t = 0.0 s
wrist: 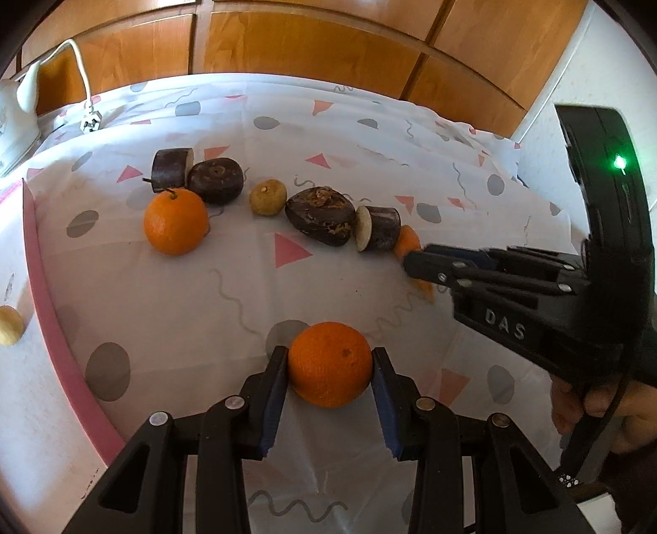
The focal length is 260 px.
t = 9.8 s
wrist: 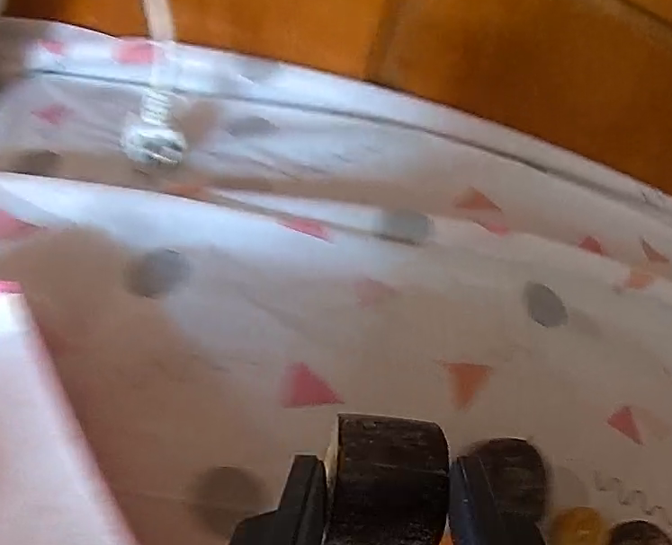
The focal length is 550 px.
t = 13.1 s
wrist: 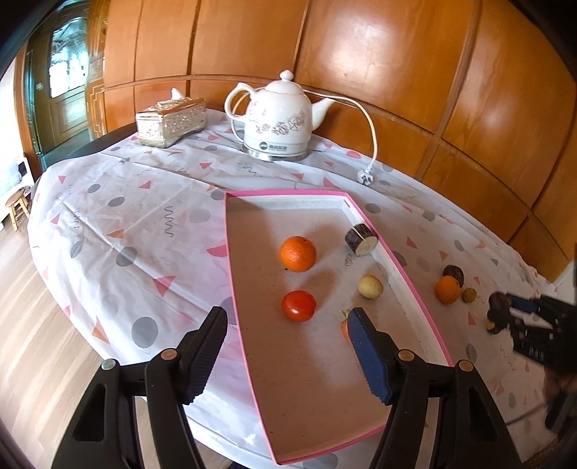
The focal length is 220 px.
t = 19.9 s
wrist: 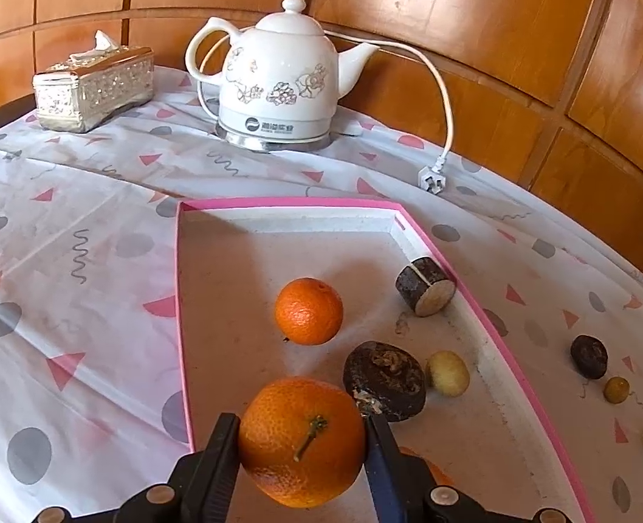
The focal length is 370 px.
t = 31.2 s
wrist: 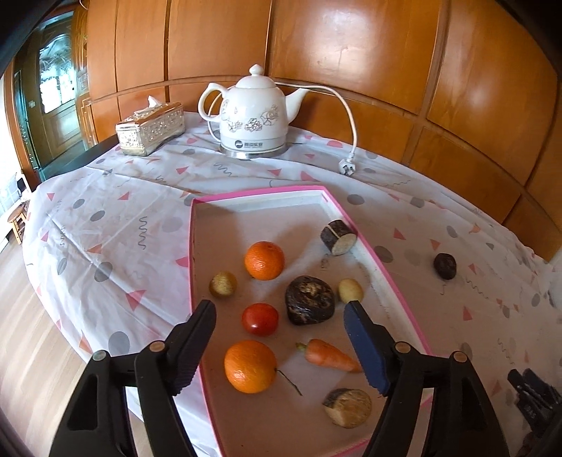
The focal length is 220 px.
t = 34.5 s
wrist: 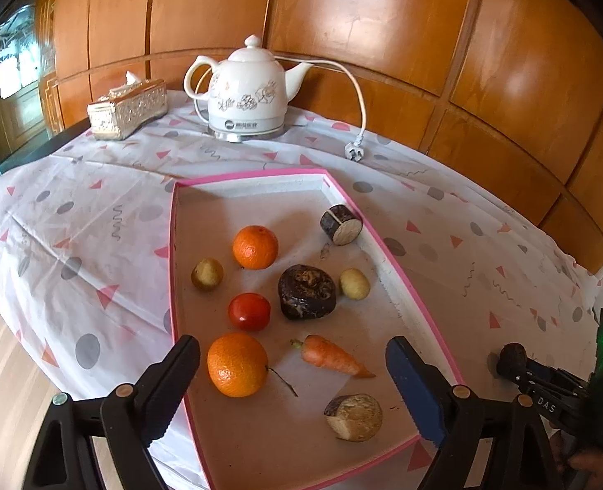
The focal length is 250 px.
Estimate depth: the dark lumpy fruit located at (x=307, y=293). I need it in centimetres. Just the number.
18.3
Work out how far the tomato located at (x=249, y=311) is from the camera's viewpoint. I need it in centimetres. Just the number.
16.6
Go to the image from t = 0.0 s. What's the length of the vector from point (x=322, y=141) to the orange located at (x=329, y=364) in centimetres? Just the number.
24.5
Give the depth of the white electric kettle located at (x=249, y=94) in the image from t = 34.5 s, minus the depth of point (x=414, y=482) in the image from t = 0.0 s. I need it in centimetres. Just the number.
26.2
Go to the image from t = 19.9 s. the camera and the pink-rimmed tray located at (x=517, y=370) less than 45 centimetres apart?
yep
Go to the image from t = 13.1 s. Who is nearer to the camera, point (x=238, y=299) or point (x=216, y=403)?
point (x=216, y=403)
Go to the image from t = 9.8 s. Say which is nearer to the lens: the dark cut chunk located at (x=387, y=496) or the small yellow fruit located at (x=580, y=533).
dark cut chunk
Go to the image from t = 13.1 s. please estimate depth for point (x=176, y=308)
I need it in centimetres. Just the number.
18.5
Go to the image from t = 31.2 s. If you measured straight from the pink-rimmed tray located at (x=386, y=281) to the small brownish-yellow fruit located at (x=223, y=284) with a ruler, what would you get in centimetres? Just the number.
15.9
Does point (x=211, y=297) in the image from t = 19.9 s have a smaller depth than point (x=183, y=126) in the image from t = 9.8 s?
yep
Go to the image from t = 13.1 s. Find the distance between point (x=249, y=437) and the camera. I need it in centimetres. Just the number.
12.9
